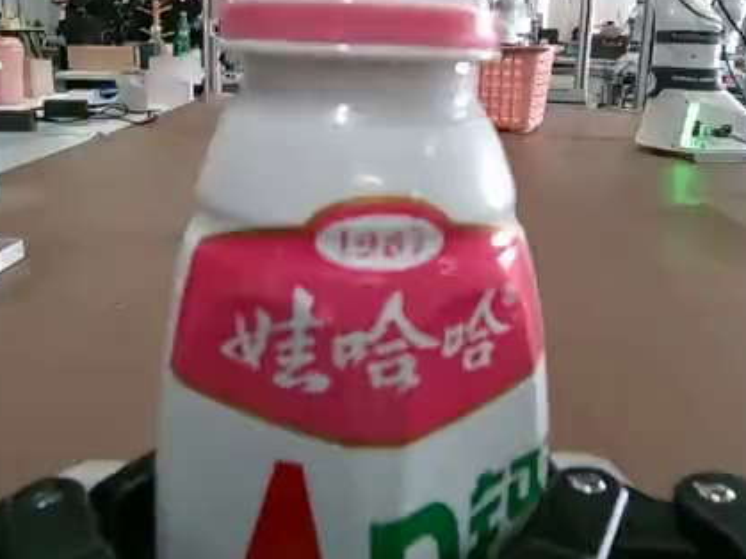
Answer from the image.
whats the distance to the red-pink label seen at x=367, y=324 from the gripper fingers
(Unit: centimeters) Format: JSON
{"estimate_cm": 8.1}
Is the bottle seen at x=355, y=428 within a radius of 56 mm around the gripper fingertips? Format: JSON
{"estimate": false}
